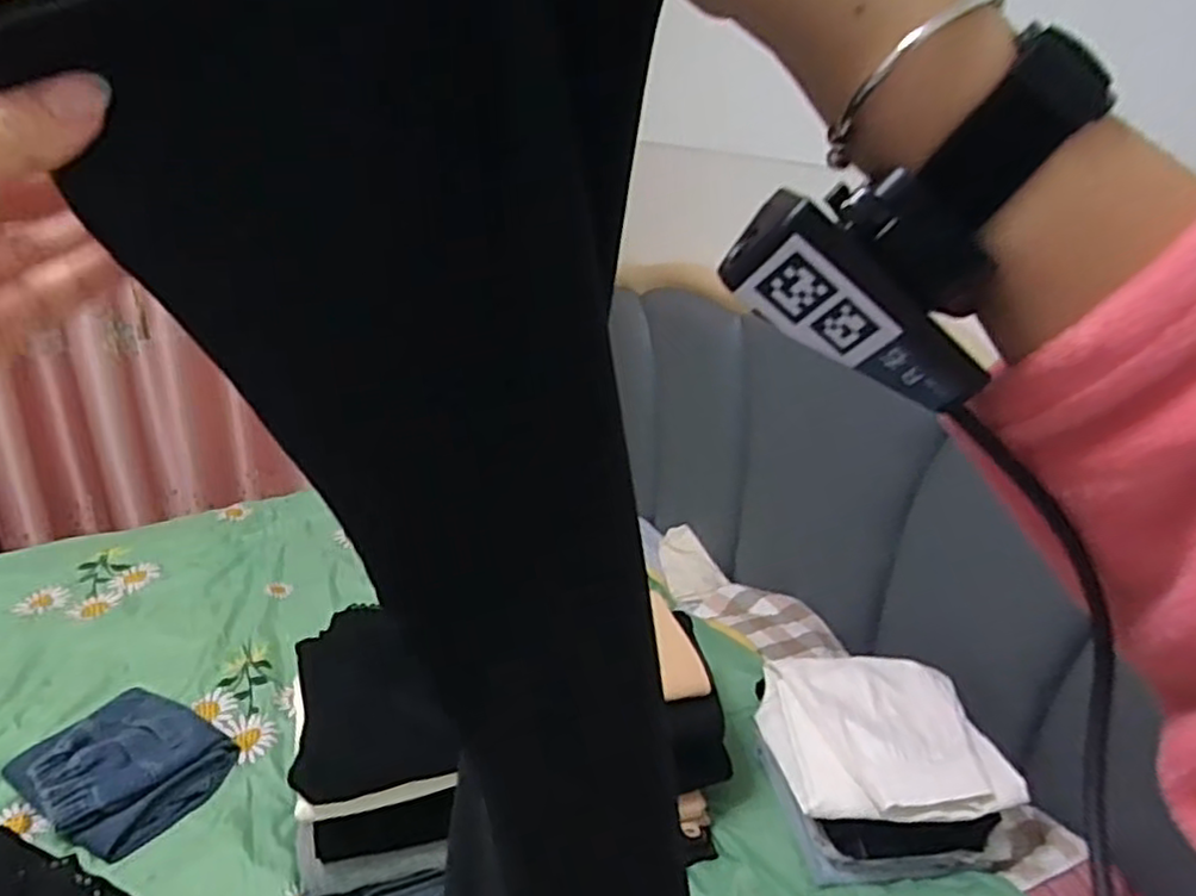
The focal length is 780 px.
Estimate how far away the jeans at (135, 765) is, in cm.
114.6
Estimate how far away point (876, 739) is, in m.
1.085
